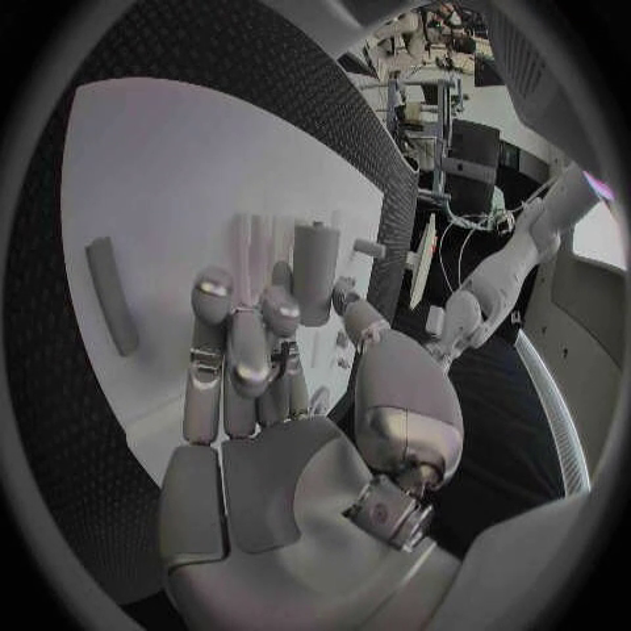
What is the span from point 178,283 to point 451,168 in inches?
51.15

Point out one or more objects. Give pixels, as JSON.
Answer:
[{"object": "upright grey peg", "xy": [316, 270]}, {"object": "grey bar", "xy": [109, 296]}]

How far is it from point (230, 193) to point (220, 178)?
12mm

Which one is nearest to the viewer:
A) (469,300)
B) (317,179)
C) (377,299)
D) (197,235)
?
(197,235)

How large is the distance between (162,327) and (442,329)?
17.32 inches

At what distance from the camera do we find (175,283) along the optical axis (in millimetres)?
91

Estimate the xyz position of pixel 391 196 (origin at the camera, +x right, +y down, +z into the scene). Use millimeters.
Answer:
(173, -204, 326)

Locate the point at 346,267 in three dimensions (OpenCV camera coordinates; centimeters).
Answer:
(4.9, -5.3, 23.8)

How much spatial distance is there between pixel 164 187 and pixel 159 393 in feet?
0.362

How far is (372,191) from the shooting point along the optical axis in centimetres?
25.0

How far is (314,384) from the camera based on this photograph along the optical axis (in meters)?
0.279

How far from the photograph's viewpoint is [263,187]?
0.118 m

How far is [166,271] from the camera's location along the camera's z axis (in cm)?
8.4

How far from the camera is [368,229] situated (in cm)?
27.1

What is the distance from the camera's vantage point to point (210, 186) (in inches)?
3.53

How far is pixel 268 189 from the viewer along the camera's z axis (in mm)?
122

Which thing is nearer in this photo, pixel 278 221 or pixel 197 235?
pixel 197 235

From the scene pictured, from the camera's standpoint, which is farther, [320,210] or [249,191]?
[320,210]
